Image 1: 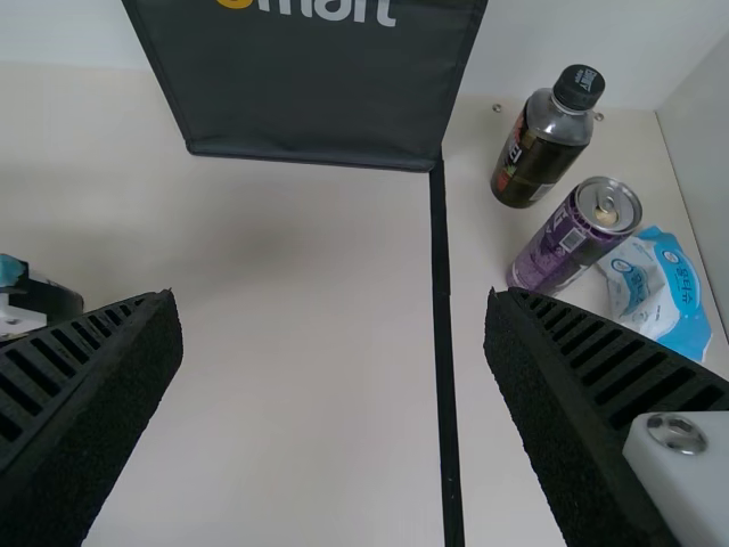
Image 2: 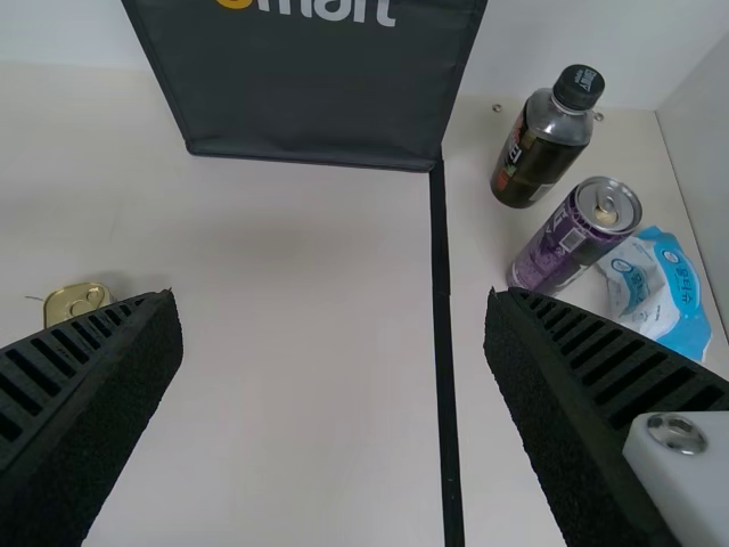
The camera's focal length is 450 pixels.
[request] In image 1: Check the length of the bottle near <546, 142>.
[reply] 164 mm
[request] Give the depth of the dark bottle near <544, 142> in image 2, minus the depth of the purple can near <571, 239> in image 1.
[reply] 63 mm
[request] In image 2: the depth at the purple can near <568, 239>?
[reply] 369 mm
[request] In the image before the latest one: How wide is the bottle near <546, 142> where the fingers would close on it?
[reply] 70 mm
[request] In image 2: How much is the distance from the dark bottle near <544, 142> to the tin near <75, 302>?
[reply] 461 mm
